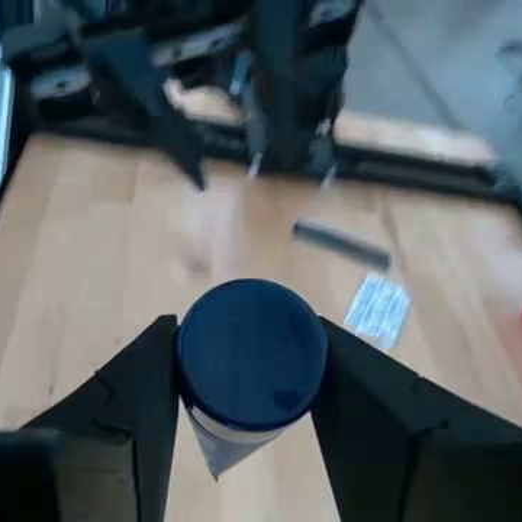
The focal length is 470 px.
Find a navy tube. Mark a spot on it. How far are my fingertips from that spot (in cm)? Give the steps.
Where the fingertips would meet: pixel (247, 338), depth ~ 10.9 cm
Navy tube: pixel (251, 353), depth ~ 8.7 cm
Forward = object depth - fingertip depth = 8.7 - 10.9 = -2.2 cm
Right of the fingertips ~ -0.1 cm
Down from the fingertips ~ -0.1 cm
Total distance = sqrt(forward**2 + right**2 + down**2) = sqrt((-2.2)**2 + (-0.1)**2 + (-0.1)**2) = 2.2 cm
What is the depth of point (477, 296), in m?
0.568
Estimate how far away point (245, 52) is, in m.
0.269
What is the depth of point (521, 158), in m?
2.626
